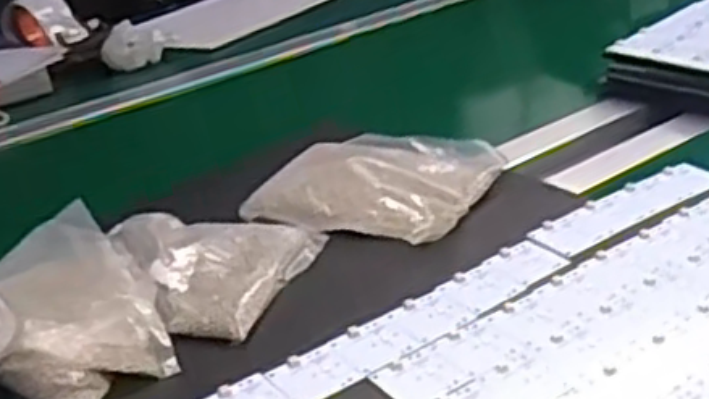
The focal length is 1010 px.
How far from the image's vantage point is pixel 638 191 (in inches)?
31.51

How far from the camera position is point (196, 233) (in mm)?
775

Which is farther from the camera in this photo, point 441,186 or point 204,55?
point 204,55

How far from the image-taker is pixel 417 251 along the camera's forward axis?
743mm

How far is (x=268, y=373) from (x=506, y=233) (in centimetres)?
22.3

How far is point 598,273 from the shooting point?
0.701m

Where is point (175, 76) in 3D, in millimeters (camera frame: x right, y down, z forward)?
(-228, -156, 1289)

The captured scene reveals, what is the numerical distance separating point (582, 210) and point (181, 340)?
0.321 meters

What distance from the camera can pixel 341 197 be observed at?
81.5 centimetres

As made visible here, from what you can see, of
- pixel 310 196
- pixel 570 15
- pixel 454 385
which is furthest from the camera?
pixel 570 15

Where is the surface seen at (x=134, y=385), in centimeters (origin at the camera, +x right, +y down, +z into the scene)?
(-13.8, 11.7, 64.2)

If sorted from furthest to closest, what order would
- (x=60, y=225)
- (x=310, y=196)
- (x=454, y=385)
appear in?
(x=310, y=196), (x=60, y=225), (x=454, y=385)

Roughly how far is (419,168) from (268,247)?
0.155m

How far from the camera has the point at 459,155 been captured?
0.864m

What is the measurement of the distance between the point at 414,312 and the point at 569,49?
0.932 meters

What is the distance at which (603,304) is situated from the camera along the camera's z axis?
2.198ft

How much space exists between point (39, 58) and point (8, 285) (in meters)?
0.589

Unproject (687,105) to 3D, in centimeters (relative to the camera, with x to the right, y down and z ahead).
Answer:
(32.3, -9.1, 97.5)

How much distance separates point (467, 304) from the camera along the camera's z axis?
2.235 ft

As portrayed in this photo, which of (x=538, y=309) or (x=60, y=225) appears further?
(x=60, y=225)

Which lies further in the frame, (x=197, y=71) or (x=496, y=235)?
(x=197, y=71)

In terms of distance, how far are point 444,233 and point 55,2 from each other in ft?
2.526

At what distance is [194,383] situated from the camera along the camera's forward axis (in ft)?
2.098
